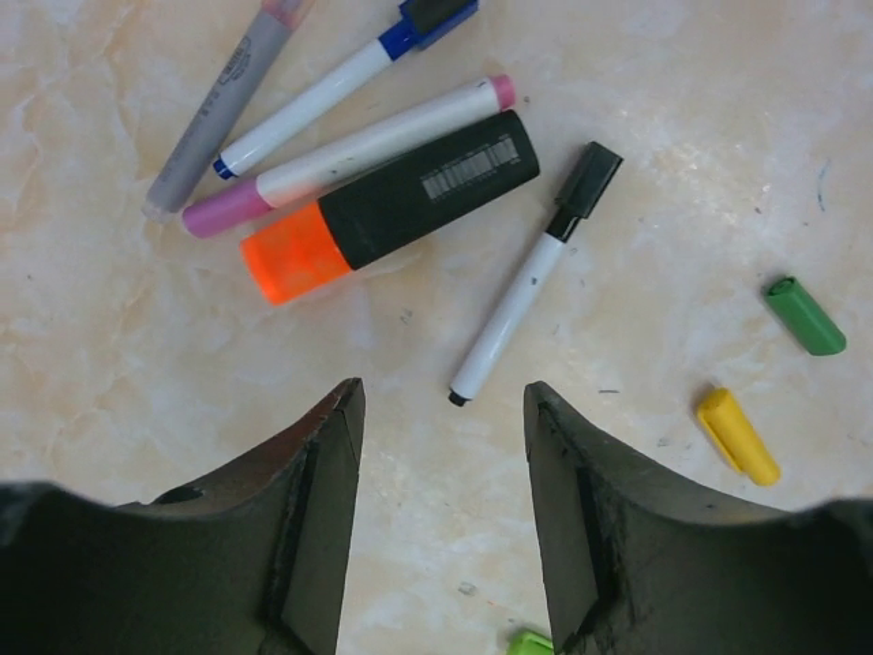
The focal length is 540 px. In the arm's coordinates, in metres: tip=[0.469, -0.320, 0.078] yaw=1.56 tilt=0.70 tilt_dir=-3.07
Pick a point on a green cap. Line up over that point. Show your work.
Green cap: at (798, 310)
Spot straight below the gripper: (460, 353)
Error right in the picture ≈ 0.121 m
Error up in the picture ≈ 0.017 m
Picture right, in the arm's axes = (cos(yaw), sin(yaw)) = (cos(1.56), sin(1.56)) = (0.011, 1.000)
Picture up, in the arm's axes = (-sin(yaw), cos(yaw)) = (-1.000, 0.011)
Move = error right · picture right + error up · picture up = 0.121 · (0.011, 1.000) + 0.017 · (-1.000, 0.011) = (-0.016, 0.121) m
Goal = tip + move = (0.469, -0.320) + (-0.016, 0.121) = (0.453, -0.199) m
Distance to move = √((-0.016)² + 0.121²) = 0.122 m
Lined up before the move (within 0.02 m)? 0.122 ≥ 0.02, so no
